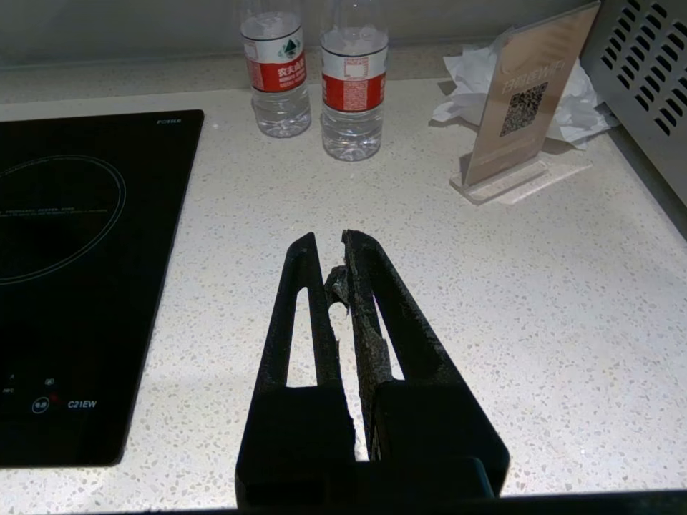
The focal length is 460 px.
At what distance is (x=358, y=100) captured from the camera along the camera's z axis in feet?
1.48

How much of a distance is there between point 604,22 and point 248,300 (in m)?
0.48

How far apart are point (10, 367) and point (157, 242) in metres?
0.16

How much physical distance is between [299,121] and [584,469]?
1.388ft

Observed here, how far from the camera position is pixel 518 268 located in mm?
411

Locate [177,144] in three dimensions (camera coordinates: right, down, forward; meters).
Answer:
(-0.195, -0.133, 0.526)

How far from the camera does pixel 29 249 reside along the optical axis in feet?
1.38

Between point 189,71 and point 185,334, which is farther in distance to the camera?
point 189,71

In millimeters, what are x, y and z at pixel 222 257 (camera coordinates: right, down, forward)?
(-112, 0, 419)

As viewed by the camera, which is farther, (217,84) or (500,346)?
(217,84)

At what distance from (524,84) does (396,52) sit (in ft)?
0.81

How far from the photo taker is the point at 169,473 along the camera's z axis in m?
0.30

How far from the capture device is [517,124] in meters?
0.44

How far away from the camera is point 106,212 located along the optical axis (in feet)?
1.48

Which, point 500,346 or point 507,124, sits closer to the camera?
point 500,346

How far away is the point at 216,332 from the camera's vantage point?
367 mm

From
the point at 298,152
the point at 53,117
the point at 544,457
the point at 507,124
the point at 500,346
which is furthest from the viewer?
the point at 53,117

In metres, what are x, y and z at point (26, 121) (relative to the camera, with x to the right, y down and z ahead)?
(-0.408, -0.175, 0.558)

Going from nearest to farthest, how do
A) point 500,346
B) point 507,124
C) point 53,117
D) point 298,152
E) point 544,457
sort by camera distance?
point 544,457 → point 500,346 → point 507,124 → point 298,152 → point 53,117

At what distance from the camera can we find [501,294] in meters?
0.39

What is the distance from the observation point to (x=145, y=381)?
0.34 meters

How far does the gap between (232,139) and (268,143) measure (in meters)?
0.04

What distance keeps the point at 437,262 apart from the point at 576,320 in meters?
0.12
